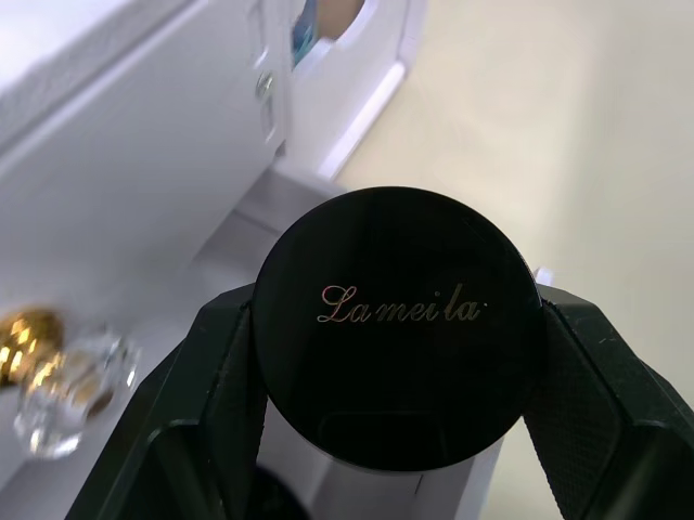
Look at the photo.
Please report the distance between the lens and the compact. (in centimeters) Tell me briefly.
The camera is 7.4 centimeters from the compact.
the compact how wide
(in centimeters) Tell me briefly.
It measures about 5.1 centimeters.
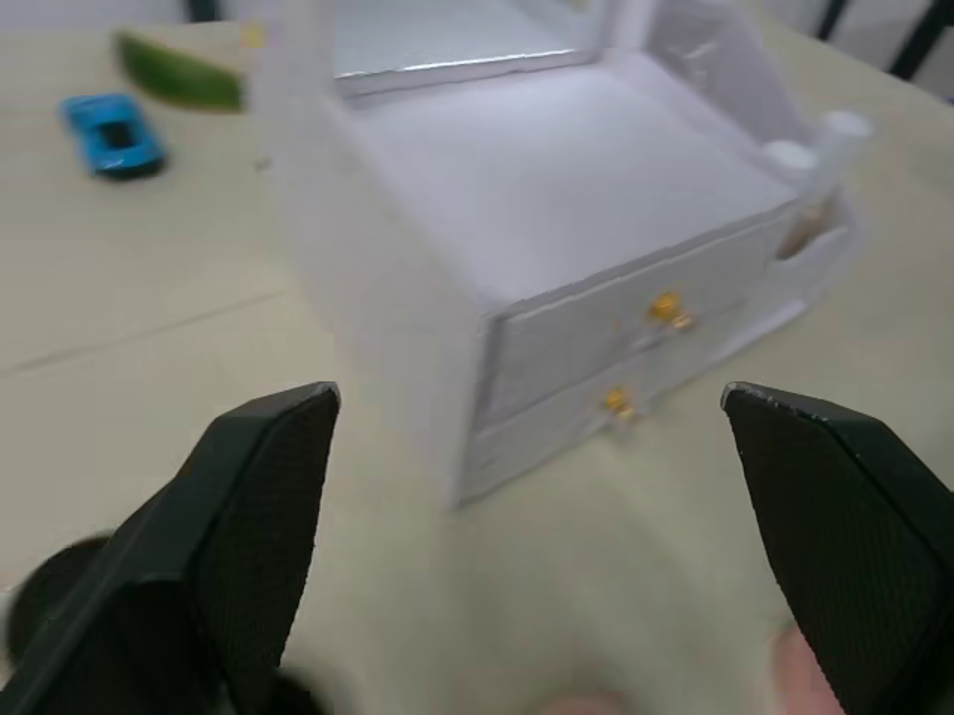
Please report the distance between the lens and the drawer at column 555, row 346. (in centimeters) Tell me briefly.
The camera is 20.8 centimeters from the drawer at column 555, row 346.
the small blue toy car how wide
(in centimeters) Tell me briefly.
It measures about 4.7 centimeters.
